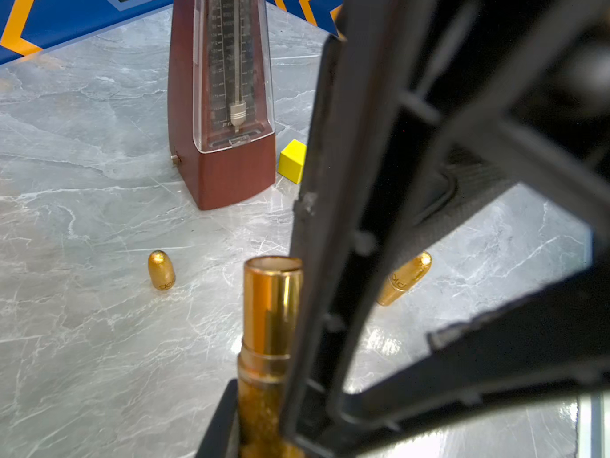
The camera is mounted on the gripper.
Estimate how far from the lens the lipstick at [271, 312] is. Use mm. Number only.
70
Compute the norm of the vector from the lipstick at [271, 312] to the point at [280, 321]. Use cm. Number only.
0.3
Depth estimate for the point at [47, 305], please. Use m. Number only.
0.219
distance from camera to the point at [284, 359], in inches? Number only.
2.8
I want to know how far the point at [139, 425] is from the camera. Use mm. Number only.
197
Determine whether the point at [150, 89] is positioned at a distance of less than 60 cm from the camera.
Yes
